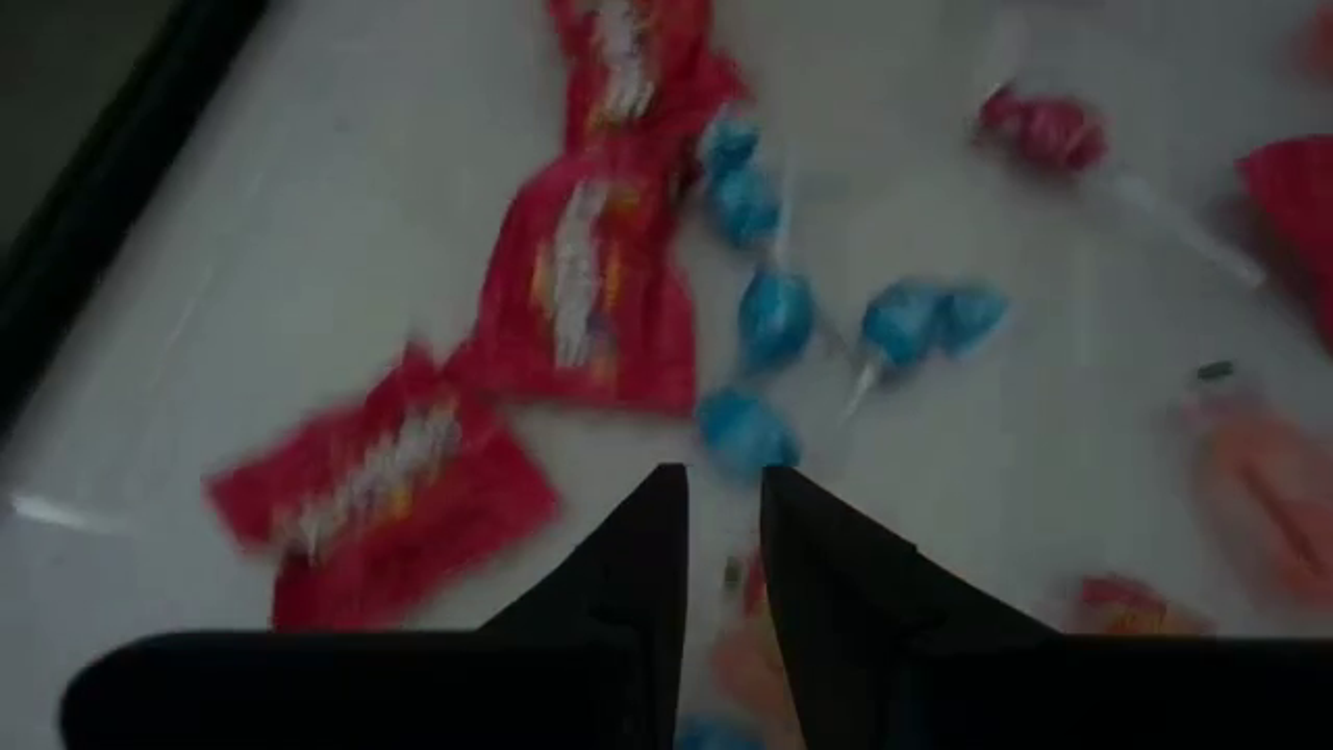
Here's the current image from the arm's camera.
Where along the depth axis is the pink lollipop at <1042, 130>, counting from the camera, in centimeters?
Somewhere near 20.2cm.
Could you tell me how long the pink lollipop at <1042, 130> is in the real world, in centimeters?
around 3.7cm
